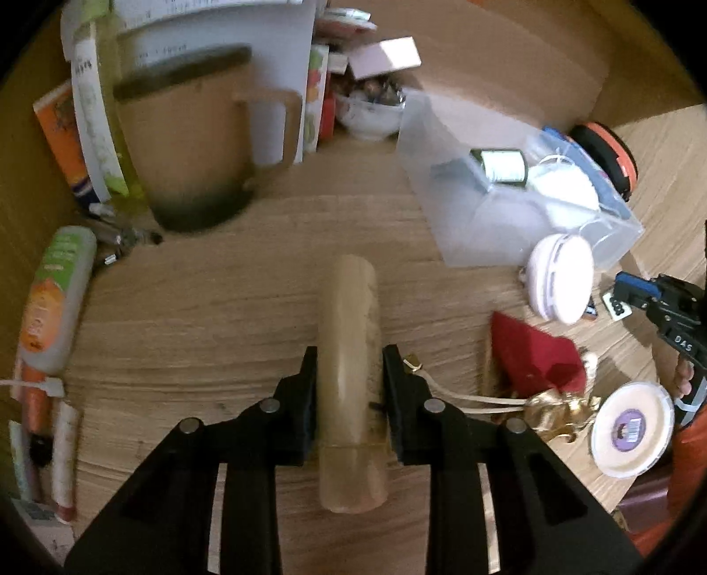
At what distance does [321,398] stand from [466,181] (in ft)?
0.449

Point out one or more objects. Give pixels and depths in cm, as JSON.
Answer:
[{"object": "tall beige plastic sunscreen bottle", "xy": [350, 376], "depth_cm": 9.0}, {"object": "wooden desk", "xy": [221, 319], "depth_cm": 13.9}]

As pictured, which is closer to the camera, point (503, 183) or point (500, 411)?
point (500, 411)

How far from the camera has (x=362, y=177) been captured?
8.92 inches

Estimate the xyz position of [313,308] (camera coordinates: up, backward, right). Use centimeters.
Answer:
(-1.3, -15.2, -2.2)

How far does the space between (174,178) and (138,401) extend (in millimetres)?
129

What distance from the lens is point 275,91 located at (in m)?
0.114

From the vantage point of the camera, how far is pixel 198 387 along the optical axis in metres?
0.116

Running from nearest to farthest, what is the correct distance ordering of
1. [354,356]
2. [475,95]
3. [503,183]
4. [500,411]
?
1. [354,356]
2. [500,411]
3. [503,183]
4. [475,95]

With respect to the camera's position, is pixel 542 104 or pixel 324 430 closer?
pixel 324 430

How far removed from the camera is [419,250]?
188mm

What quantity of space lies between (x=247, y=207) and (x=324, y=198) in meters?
0.061

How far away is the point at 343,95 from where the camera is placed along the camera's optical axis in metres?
0.215

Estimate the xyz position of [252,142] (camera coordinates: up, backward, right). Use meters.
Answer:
(0.122, -0.197, -0.085)

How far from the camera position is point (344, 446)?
78mm

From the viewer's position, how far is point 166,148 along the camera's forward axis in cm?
10.8

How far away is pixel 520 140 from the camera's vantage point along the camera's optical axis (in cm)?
24.3

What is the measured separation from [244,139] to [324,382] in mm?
144
